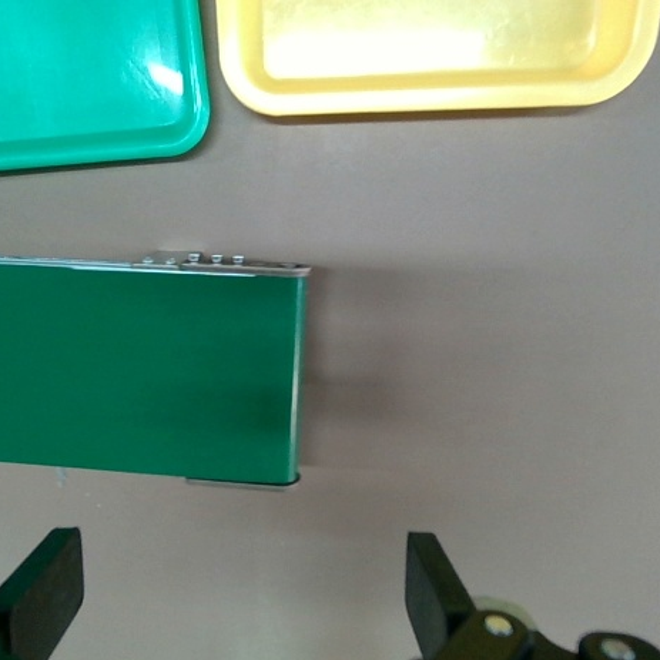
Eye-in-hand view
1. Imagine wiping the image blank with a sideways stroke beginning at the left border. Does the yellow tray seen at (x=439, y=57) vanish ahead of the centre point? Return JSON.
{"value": "no"}
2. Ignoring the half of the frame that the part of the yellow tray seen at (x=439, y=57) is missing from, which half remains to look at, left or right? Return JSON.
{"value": "right"}
